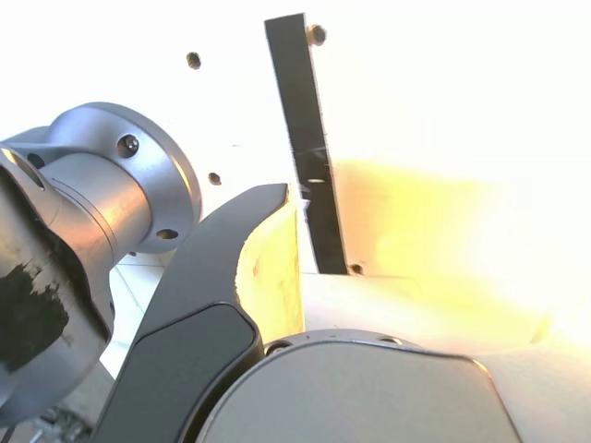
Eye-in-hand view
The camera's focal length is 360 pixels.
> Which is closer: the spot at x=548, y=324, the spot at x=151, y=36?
the spot at x=151, y=36
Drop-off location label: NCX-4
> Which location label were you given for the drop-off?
The drop-off location label is NCX-4.
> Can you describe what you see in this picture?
An overexposed view shows a grey metal robot arm part and a dark curved gripper finger with a yellowish inner pad over a bright white surface that has small holes and a dark strip on it.
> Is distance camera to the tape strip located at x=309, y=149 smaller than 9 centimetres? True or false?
false
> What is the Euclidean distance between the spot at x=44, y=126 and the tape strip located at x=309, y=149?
17.3 centimetres
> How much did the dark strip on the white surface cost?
I can't tell its price from the photo.
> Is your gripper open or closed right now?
I can't tell for sure, because only one finger is clearly visible.
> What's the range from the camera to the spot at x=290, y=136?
18.9 centimetres
